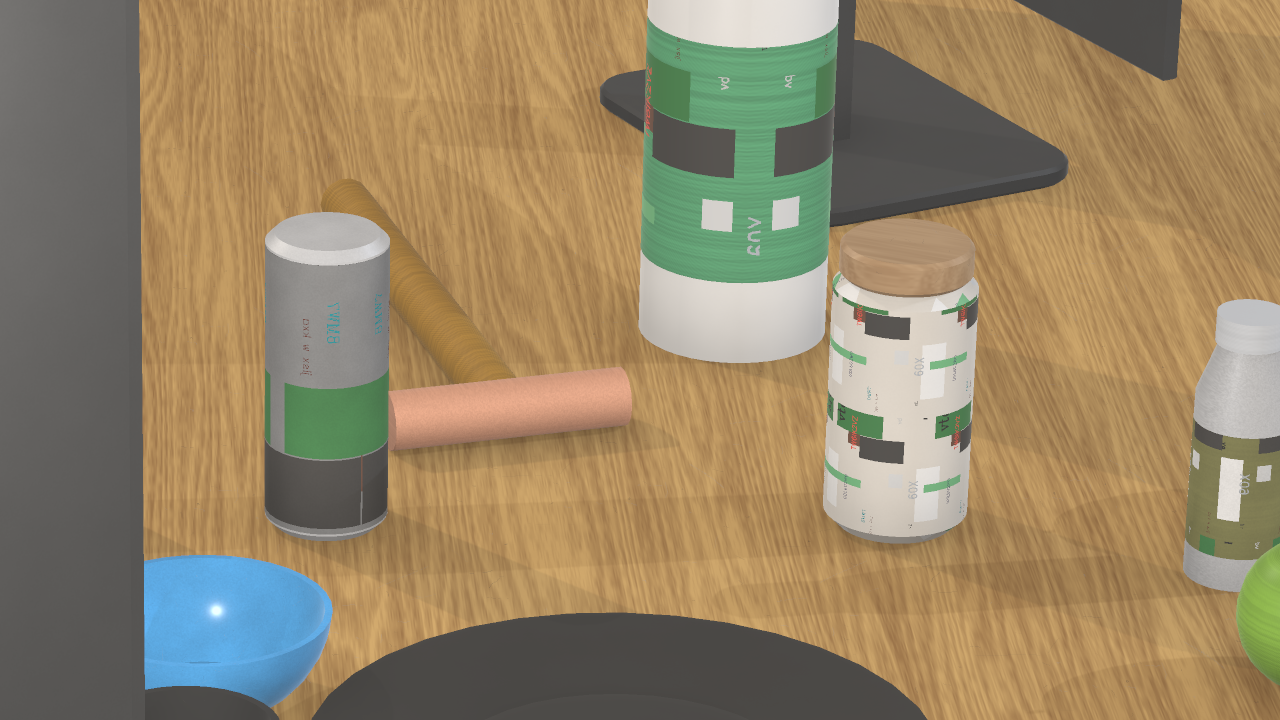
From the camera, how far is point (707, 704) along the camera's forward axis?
2.247 m

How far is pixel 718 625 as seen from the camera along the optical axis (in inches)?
90.17

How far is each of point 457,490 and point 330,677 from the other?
0.195 m

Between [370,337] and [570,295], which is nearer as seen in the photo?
[370,337]

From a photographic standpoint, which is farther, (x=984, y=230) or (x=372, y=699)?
(x=984, y=230)

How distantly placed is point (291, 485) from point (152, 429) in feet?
0.450

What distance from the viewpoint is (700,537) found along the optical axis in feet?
7.896

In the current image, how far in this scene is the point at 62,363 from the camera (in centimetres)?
185.2

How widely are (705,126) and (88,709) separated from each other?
2.336 feet

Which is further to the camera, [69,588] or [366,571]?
[366,571]

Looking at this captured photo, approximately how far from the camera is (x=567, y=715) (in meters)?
2.235

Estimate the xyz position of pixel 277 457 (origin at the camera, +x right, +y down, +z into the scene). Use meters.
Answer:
(-0.155, 0.042, 2.383)

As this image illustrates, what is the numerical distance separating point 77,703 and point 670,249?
2.381 feet

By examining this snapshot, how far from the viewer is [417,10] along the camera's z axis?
3033 millimetres

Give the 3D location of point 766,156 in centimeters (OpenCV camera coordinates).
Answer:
(5.8, -9.3, 254.9)

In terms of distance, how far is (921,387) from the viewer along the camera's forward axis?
7.783ft

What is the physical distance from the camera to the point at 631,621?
229.3 cm
